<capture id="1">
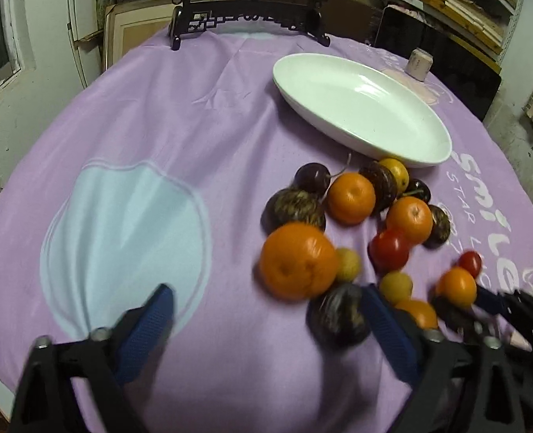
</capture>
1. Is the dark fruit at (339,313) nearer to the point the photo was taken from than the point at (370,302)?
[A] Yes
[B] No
B
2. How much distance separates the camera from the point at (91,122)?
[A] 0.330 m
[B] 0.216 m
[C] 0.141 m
B
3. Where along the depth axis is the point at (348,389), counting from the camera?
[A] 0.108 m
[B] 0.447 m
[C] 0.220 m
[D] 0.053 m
A
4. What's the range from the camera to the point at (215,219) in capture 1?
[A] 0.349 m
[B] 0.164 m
B
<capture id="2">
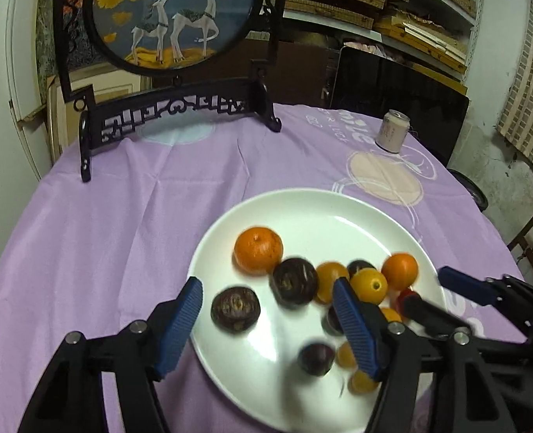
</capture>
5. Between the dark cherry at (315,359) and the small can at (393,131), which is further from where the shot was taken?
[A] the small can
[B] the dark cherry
A
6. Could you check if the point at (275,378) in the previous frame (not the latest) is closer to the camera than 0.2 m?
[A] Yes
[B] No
A
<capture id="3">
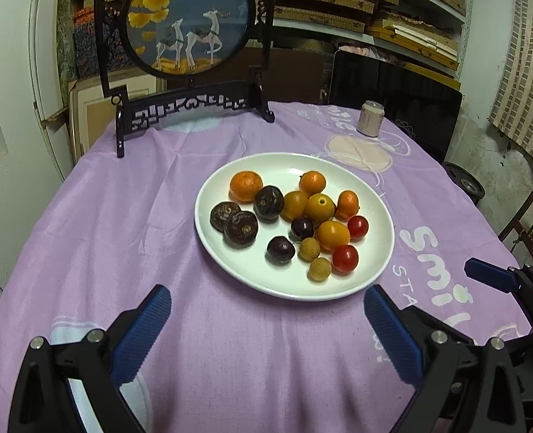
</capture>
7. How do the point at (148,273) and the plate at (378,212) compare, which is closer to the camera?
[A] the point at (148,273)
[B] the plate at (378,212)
A
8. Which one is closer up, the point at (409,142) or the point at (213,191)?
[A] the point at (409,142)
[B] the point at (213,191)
B
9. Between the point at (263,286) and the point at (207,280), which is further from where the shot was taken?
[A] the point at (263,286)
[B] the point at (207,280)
B
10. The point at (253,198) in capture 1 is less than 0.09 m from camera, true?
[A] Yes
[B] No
B
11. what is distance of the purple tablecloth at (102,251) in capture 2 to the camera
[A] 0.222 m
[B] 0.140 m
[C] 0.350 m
A
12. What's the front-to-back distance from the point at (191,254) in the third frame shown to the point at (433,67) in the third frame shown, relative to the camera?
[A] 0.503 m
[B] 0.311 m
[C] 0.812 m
C
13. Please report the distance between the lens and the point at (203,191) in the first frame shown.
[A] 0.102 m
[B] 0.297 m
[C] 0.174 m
C
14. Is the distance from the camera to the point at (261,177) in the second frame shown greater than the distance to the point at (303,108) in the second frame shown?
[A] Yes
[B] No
B
